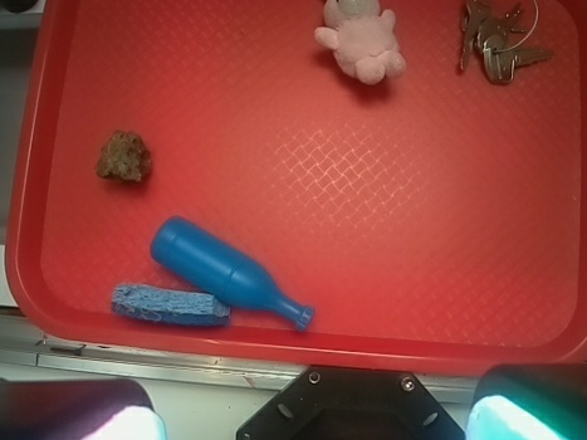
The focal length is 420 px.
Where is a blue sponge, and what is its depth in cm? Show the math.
Position in the image: (170, 307)
Opposite edges: (112, 298), (228, 314)
Size in the image = √((228 - 112)² + (314 - 298)²) = 117 px
Actual size ≈ 7.8 cm
Distance = focal length · actual size / size in the image = 420 · 7.8 / 117 = 28.0 cm
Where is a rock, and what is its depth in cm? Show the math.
Position in the image: (123, 156)
Opposite edges: (98, 157), (151, 157)
Size in the image = 151 - 98 = 53 px
Actual size ≈ 3.5 cm
Distance = focal length · actual size / size in the image = 420 · 3.5 / 53 = 27.7 cm
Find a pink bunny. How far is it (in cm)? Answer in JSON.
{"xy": [356, 27], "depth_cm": 28.4}
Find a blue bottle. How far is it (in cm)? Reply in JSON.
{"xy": [226, 270], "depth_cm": 26.7}
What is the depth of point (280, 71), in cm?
30.0
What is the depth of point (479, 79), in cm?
29.8
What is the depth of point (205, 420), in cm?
28.5
